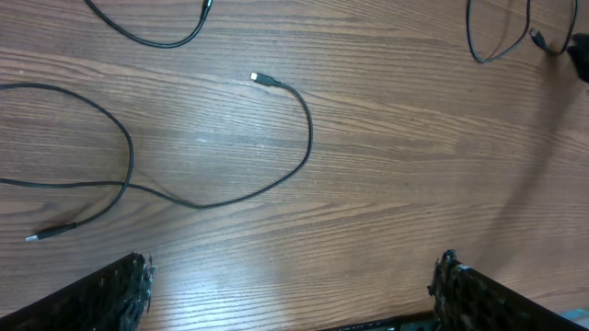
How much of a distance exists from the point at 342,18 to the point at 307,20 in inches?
2.24

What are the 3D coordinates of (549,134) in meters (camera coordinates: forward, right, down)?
(0.636, 0.547, -0.068)

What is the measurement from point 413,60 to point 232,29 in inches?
11.67

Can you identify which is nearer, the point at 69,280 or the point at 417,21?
the point at 69,280

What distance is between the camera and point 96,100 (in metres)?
0.339

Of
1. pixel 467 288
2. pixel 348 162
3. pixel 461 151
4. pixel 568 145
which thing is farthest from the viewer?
pixel 568 145

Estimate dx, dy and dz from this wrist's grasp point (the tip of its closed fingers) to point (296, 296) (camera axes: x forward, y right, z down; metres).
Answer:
(0.359, 0.003, 0.165)

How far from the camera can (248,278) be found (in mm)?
424

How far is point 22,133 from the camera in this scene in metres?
0.317

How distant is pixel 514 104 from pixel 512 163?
0.118 meters

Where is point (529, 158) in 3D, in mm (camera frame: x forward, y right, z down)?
(618, 489, -16)

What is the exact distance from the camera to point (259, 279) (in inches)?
16.95

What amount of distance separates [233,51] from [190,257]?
277 mm

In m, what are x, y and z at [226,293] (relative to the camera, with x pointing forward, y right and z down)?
(0.415, -0.096, 0.178)

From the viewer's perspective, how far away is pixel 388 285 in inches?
20.27

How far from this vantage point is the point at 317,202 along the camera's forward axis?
17.79 inches

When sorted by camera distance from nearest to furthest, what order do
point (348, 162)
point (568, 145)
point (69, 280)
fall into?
point (69, 280), point (348, 162), point (568, 145)

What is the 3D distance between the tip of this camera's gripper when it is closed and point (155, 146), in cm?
32.4

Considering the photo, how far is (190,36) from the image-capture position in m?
0.367

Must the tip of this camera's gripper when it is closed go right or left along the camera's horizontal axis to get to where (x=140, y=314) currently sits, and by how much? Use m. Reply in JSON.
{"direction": "left", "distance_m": 0.047}

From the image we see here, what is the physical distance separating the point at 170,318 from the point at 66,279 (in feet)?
0.433

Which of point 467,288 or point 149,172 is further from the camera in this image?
point 149,172

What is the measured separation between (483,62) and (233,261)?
0.557 meters

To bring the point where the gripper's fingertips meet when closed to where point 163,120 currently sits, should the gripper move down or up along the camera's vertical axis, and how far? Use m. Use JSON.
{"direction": "up", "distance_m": 0.089}

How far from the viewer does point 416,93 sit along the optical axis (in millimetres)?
499

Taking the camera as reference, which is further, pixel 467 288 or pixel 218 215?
pixel 218 215

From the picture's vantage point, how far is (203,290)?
403 mm
